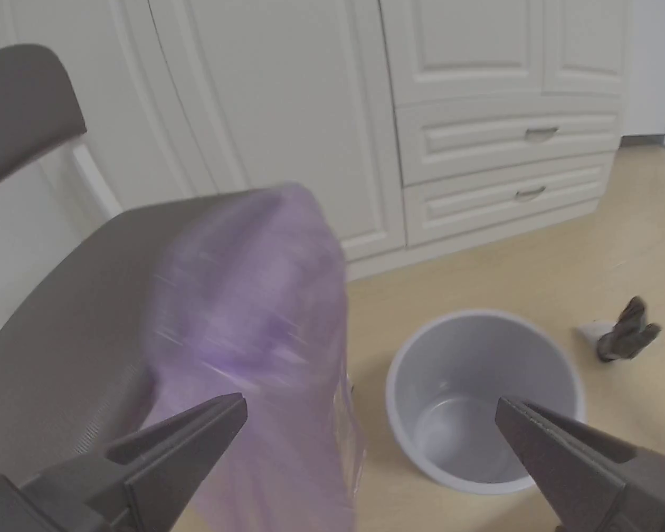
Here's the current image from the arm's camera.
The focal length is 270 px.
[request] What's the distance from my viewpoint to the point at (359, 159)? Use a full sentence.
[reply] The distance between the lens and the point at (359, 159) is 21.9 inches.
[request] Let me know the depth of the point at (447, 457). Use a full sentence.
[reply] The photo places the point at (447, 457) at a depth of 15.2 inches.
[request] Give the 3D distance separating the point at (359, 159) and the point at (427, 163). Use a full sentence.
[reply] Measured in 3D, the distance from the point at (359, 159) to the point at (427, 163) is 6.2 inches.
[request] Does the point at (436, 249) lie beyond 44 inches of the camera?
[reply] no
